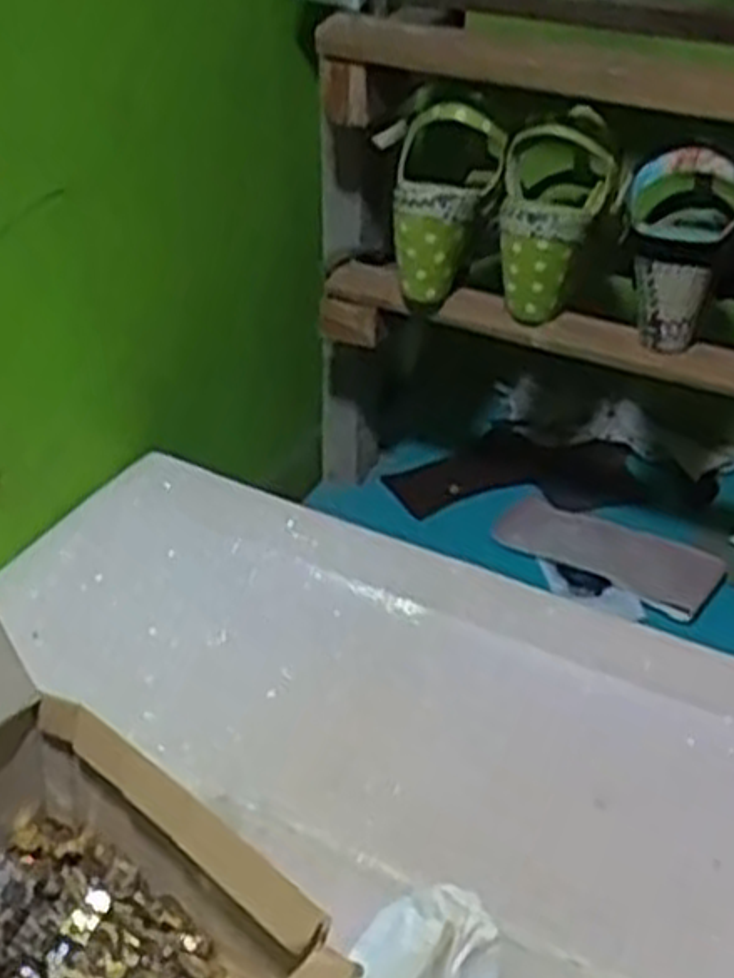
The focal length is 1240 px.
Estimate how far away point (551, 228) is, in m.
0.838
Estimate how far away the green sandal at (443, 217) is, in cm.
89.6
